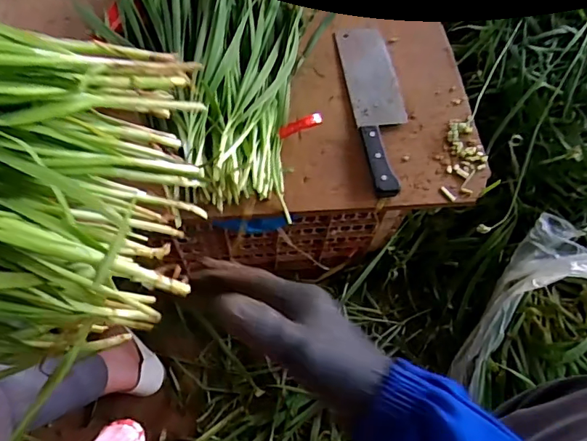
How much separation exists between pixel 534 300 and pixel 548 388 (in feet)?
0.992

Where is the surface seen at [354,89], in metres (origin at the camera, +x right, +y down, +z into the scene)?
(0.080, -0.172, 0.653)

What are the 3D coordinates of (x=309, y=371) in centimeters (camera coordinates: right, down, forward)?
(0.9, 8.3, 27.3)

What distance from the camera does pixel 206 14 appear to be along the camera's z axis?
1.996 ft

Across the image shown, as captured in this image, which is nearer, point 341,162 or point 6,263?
point 6,263

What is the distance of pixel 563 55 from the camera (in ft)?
2.710

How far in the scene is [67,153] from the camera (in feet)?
0.953

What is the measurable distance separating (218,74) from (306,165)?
148 mm

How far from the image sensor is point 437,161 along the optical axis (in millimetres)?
616

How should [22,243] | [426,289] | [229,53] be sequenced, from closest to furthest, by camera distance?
[22,243], [229,53], [426,289]

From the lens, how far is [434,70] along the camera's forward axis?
2.236 ft

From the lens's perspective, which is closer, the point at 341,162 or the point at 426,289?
the point at 341,162

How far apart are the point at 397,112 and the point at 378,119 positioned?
0.088 feet

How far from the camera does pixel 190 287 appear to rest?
32.1 cm

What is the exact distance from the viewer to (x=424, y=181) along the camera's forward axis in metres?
0.601

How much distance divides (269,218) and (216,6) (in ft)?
0.885

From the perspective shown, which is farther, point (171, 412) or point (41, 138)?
point (171, 412)

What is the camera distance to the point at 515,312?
70.3cm

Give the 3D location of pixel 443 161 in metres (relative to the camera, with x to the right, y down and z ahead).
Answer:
(0.186, -0.073, 0.616)

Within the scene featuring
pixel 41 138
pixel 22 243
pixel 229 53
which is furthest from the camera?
pixel 229 53

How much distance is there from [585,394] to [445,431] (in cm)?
21.9

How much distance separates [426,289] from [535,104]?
1.134 feet

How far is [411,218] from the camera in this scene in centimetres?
83.0
